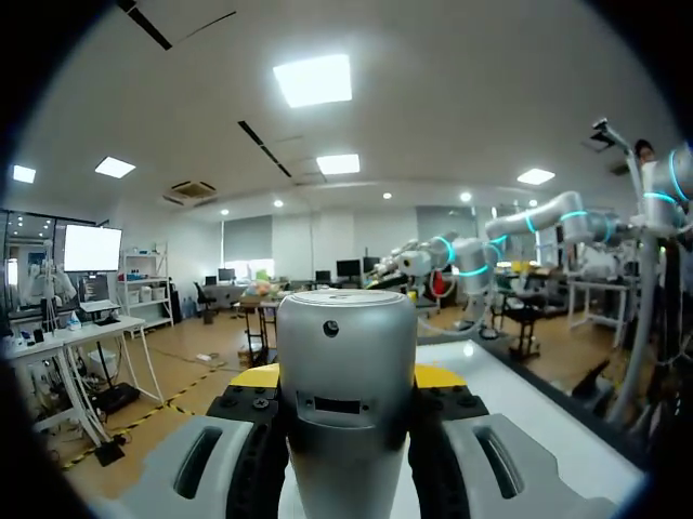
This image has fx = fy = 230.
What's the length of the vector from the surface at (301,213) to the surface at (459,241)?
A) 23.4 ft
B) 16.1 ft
B
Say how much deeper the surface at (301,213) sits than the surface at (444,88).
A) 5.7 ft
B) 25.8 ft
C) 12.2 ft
C
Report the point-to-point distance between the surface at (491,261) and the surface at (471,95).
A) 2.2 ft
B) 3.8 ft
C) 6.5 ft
C
